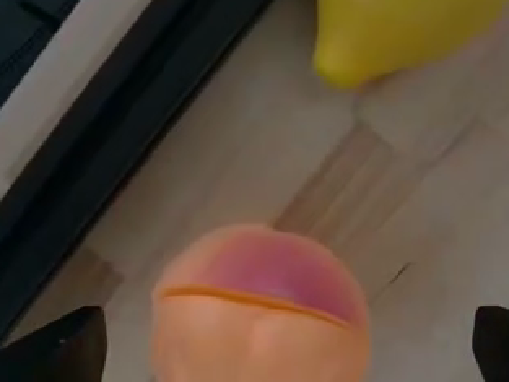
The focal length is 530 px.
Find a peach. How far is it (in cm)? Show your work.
Location: (259, 329)
Opposite edges: (152, 333), (368, 333)
Size in pixels = 368 - 152 = 216 px
Real size ≈ 4.8 cm
Depth = focal length · real size / size in pixels = 530 · 4.8 / 216 = 11.8 cm
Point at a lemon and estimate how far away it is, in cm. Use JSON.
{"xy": [413, 4], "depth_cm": 11.5}
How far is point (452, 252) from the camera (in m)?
0.15
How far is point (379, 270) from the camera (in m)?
0.15
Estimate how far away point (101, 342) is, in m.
0.10
